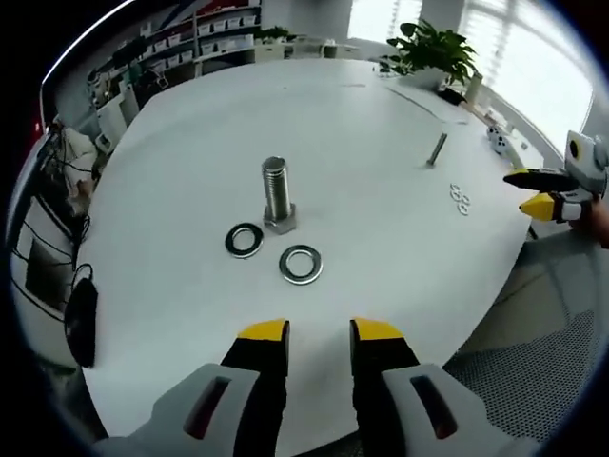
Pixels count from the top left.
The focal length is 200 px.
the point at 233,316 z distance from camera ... 15 centimetres
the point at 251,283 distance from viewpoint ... 16 centimetres
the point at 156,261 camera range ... 16 centimetres
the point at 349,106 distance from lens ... 37 centimetres
